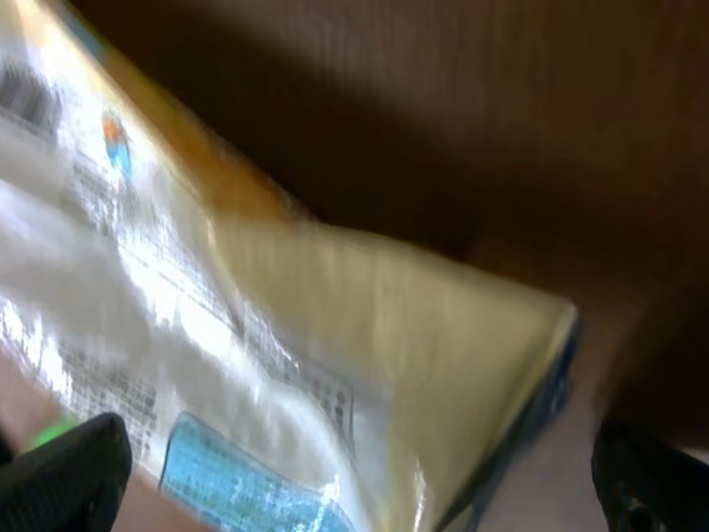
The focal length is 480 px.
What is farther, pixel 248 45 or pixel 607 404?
pixel 248 45

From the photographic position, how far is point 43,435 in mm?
330

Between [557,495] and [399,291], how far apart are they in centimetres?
6.6

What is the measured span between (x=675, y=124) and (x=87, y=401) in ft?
0.539

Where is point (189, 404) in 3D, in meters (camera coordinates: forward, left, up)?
(0.127, 0.044, -0.037)

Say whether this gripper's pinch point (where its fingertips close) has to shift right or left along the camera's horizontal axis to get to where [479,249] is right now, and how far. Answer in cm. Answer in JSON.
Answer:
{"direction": "right", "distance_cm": 2.5}

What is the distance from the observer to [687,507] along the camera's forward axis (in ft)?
0.222

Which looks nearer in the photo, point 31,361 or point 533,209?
point 533,209

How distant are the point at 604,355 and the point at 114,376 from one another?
0.129m

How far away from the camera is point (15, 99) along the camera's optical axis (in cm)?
13.7

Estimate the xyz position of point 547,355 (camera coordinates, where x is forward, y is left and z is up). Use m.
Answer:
(0.078, -0.032, -0.015)

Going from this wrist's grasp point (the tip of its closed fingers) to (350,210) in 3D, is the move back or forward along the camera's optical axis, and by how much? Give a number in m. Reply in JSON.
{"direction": "forward", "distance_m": 0.019}

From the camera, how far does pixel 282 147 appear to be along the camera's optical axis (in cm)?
12.0

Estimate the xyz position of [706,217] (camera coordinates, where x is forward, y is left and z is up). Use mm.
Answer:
(75, -56, 8)

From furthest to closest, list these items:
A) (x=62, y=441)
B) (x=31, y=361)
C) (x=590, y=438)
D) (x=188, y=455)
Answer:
(x=31, y=361), (x=188, y=455), (x=590, y=438), (x=62, y=441)

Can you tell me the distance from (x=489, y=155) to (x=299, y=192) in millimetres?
50

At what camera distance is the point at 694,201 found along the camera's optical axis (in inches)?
2.95

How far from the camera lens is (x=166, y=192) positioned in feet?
0.355

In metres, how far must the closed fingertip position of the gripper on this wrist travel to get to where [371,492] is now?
0.012

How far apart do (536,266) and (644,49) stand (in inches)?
1.59

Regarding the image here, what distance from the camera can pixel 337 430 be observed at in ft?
0.320

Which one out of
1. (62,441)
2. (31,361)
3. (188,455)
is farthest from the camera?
(31,361)

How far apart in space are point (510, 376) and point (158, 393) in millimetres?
98

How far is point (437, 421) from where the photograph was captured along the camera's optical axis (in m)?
0.086

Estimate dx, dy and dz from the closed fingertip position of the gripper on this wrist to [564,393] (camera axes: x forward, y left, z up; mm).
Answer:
(4, -43, 8)

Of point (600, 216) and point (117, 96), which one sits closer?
point (600, 216)

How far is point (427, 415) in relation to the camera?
0.086m
